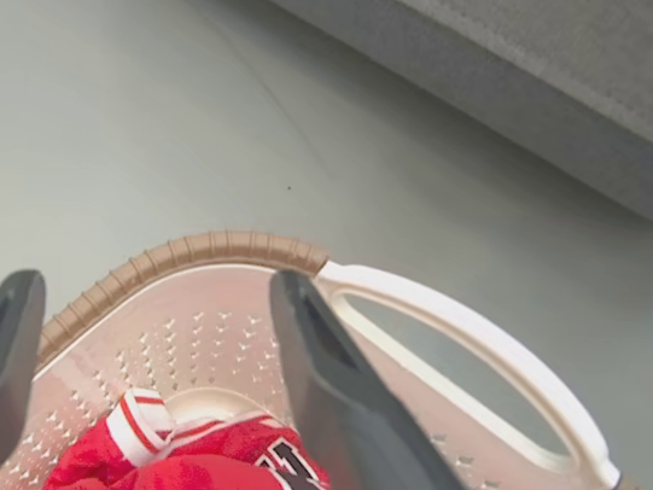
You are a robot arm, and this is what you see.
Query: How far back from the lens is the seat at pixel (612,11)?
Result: I'd say 30.3cm.
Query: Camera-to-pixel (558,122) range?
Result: That's 37.3cm.
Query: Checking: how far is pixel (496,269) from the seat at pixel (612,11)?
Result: Looks like 18.0cm.
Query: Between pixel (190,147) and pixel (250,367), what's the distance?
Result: Best guess: 20.1cm.
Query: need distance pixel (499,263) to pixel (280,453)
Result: Somewhere around 22.8cm.
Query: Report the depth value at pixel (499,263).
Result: I'd estimate 43.6cm.
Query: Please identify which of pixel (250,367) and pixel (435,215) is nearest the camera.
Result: Should be pixel (250,367).
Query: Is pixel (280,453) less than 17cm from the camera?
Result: No.
